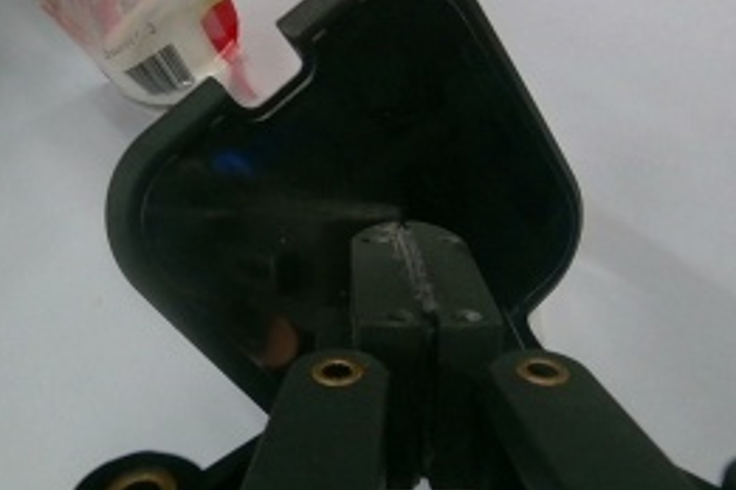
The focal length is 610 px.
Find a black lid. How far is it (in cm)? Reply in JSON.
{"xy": [365, 145], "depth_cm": 11.7}
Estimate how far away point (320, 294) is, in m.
0.12
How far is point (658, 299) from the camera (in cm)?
20.2
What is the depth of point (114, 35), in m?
0.25
